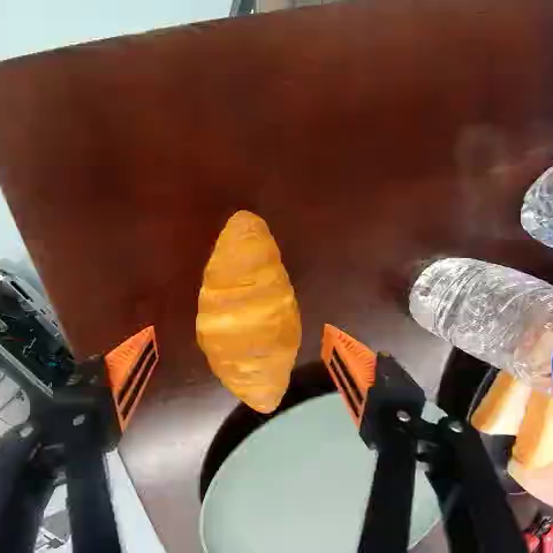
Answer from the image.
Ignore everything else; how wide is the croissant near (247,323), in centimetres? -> Around 6.2 centimetres.
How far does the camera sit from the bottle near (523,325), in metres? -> Around 0.145 metres.
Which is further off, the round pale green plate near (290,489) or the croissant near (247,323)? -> The round pale green plate.
